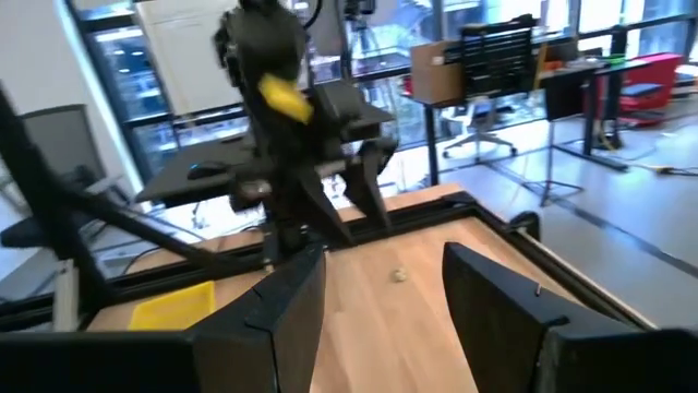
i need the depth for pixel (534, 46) approx. 2.21 m
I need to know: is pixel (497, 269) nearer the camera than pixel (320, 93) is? yes
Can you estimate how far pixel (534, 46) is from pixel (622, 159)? approx. 1.39 m
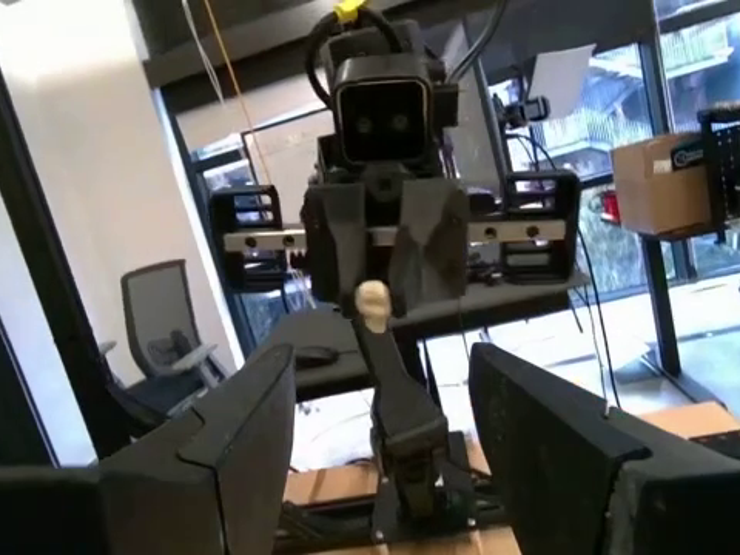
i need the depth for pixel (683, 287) approx. 3.39 m
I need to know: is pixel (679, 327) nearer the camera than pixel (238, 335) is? yes
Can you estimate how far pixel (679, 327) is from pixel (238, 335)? approx. 2.85 m
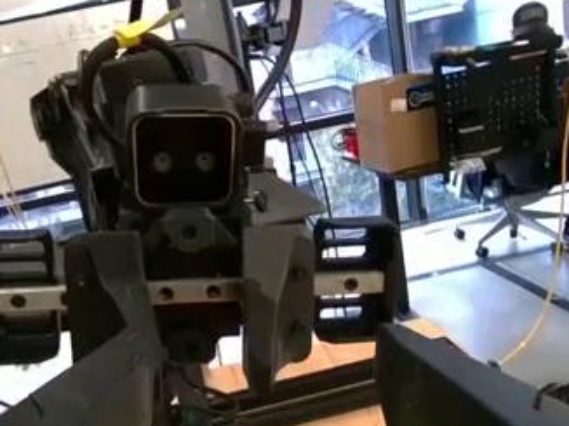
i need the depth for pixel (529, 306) approx. 2.72 m
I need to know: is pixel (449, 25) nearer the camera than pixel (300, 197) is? no
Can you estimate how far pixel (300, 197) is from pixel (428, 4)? approx. 3.02 m
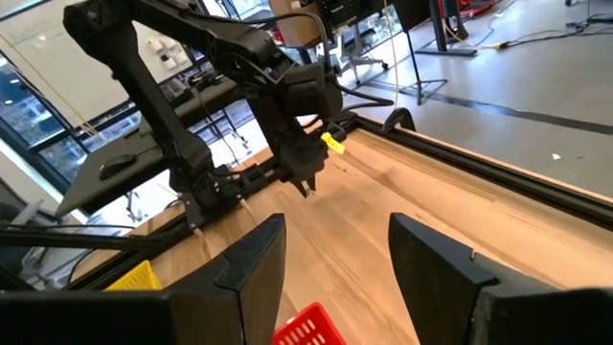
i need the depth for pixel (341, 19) approx. 2.17 m
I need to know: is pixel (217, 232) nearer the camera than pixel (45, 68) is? yes
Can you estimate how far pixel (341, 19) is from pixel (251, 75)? approx. 2.02 m
